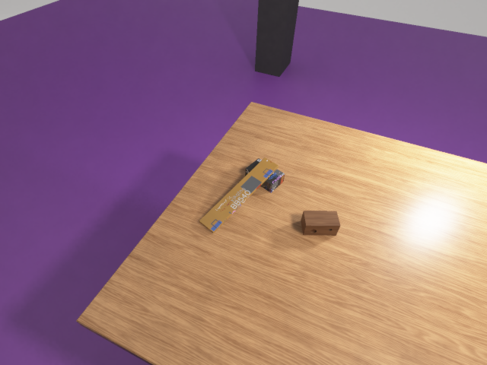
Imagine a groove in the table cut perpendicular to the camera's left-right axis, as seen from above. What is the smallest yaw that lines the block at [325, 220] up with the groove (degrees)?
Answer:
88
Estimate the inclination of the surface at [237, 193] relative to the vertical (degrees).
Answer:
81
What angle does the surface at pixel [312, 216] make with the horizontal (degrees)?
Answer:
0
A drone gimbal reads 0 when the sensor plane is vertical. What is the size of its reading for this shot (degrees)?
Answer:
47
